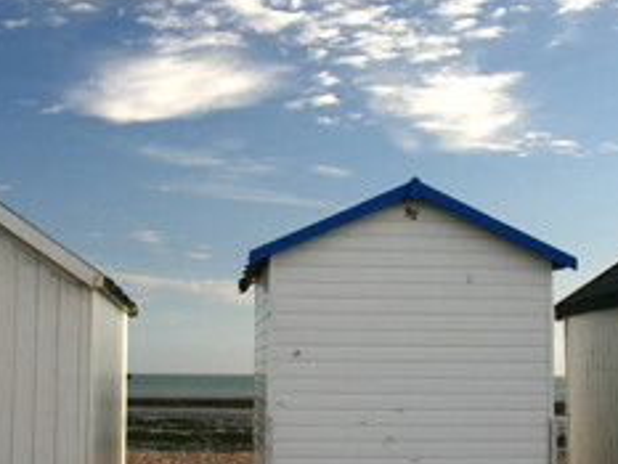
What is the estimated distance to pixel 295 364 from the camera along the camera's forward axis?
12344mm

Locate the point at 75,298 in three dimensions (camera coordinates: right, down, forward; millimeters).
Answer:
(-2494, 705, 12482)

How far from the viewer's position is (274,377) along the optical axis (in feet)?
40.3

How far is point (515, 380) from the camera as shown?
12.5 m

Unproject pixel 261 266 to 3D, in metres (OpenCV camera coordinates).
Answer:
(-0.54, 0.39, 13.16)

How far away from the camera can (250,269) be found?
1345 cm

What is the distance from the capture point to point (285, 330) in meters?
12.4

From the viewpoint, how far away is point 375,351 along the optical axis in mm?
12417

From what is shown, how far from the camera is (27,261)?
12.5m

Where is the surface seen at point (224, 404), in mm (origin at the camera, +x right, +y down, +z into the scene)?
(-4339, 8796, 60006)

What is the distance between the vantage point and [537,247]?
1248 cm

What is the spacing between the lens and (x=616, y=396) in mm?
14459
